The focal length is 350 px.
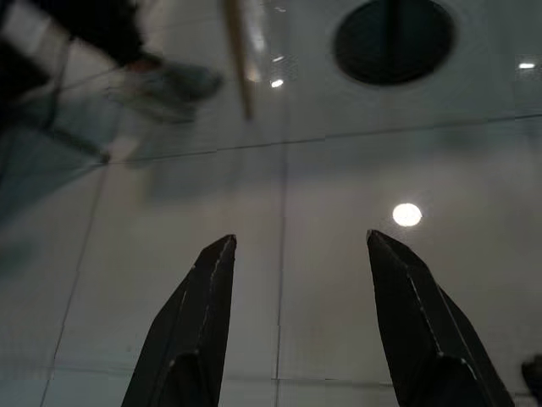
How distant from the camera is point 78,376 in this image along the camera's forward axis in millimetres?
881

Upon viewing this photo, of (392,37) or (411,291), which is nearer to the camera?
(411,291)

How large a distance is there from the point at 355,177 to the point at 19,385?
3.345ft

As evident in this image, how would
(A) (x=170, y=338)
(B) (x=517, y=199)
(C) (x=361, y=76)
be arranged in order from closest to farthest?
(A) (x=170, y=338) < (B) (x=517, y=199) < (C) (x=361, y=76)

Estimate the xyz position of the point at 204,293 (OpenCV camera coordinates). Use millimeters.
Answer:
(-17, 21, 80)

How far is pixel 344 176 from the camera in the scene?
35.69 inches

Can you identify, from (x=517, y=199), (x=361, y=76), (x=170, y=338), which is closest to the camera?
(x=170, y=338)

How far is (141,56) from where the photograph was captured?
979 millimetres

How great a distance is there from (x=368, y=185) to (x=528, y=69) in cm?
51.3

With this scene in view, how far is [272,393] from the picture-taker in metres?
0.77

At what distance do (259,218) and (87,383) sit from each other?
0.59 metres

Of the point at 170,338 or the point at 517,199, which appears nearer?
the point at 170,338

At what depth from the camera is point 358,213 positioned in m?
0.86

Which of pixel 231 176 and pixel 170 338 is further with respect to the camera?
pixel 231 176

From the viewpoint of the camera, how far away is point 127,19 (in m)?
0.90

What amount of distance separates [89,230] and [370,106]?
35.35 inches

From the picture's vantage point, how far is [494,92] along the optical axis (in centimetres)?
90.8

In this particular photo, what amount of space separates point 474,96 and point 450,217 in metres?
0.34

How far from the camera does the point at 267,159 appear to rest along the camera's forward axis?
39.08 inches

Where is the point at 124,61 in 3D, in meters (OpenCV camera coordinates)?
(-0.427, -0.393, 0.972)

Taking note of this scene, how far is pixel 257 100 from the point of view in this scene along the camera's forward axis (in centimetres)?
109.3

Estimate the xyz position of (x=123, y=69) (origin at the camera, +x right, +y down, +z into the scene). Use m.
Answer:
(-0.440, -0.381, 0.996)

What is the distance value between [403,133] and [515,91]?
295 millimetres
